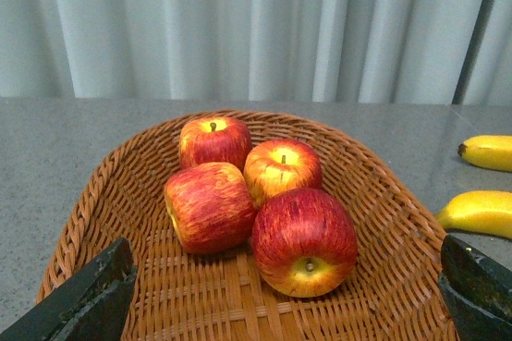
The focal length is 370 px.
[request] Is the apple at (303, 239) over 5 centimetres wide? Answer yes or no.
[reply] yes
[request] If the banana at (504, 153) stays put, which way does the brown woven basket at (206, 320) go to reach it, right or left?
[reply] right
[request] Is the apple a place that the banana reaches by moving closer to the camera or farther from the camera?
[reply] closer
